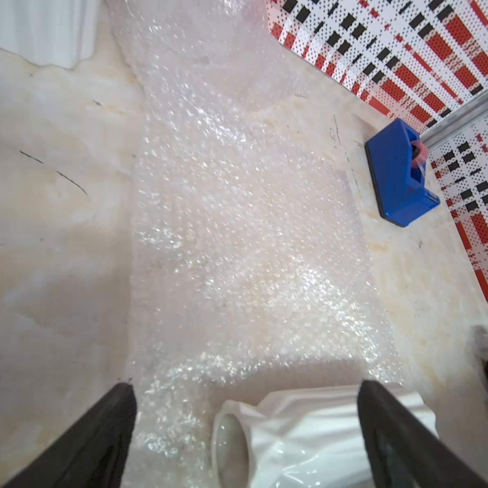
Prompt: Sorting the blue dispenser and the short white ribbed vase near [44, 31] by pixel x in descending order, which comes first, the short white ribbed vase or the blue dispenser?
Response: The blue dispenser

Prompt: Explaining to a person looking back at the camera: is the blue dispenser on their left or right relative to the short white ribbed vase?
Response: Left

